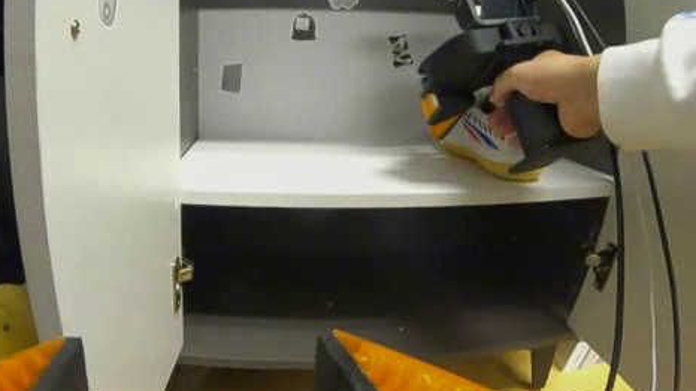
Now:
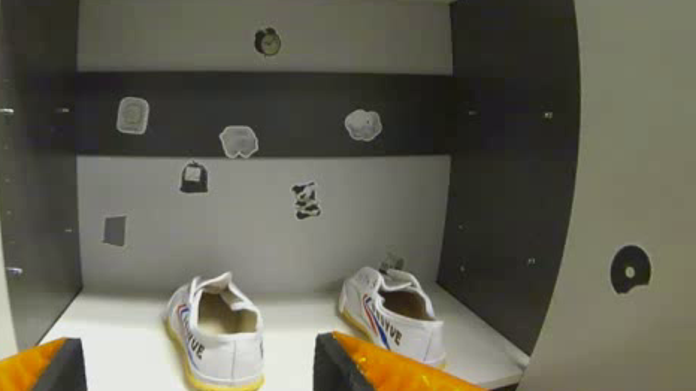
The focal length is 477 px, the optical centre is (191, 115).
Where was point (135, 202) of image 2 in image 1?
[250, 50]
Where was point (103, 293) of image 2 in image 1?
[220, 139]
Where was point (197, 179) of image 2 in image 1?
[306, 28]
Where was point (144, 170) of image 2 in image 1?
[259, 21]
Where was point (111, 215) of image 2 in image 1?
[228, 63]
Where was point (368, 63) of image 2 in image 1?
out of view
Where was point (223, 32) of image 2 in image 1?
out of view
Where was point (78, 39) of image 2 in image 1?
out of view
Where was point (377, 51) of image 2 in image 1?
out of view
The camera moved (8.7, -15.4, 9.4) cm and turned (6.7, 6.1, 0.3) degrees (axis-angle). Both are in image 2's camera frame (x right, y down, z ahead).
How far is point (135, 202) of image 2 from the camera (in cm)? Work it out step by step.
Match in image 1: (250, 50)
Lens distortion: too large to triangulate
Depth ≈ 61.0 cm
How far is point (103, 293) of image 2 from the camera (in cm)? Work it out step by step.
Match in image 1: (220, 139)
Lens distortion: too large to triangulate
Depth ≈ 60.3 cm
